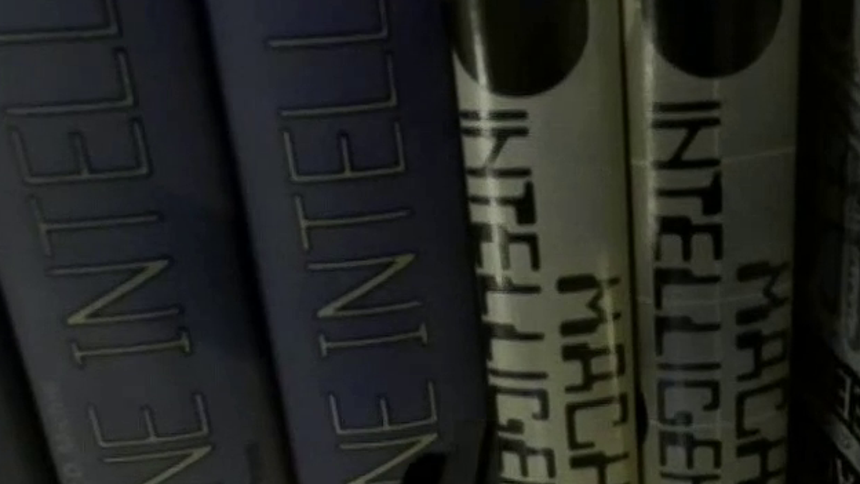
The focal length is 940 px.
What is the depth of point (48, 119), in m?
0.140
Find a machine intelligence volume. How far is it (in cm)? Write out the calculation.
Location: (717, 184)
Edge pixels: (634, 249), (791, 249)
Span in the image = 791 - 634 = 157 px
Real span ~ 2.8 cm
Distance = focal length * real span / span in the image = 940 * 2.8 / 157 = 16.8 cm
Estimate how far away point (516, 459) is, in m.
0.179
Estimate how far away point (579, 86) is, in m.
0.151
